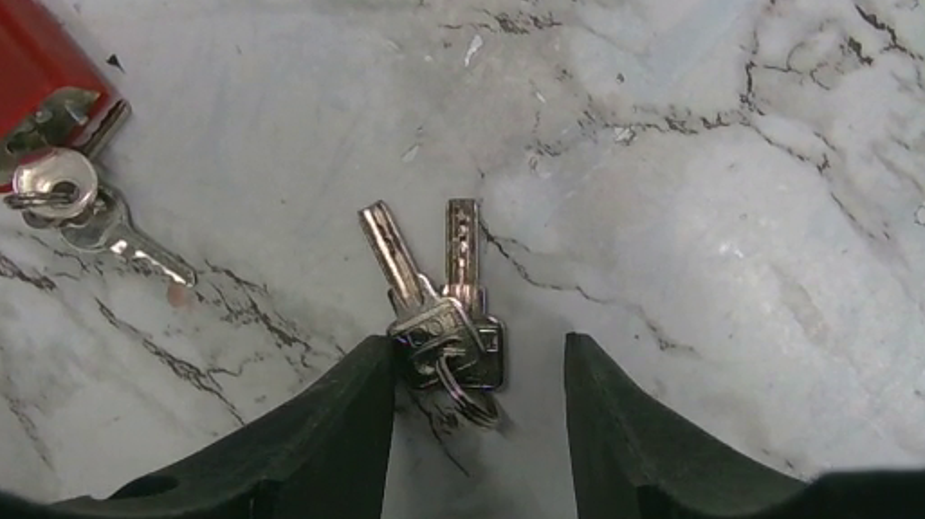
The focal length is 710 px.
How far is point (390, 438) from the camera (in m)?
0.136
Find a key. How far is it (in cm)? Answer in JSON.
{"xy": [431, 327], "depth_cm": 15.2}
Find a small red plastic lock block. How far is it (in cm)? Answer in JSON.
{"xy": [2, 65], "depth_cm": 13.4}
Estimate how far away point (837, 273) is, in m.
0.149
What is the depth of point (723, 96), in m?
0.147
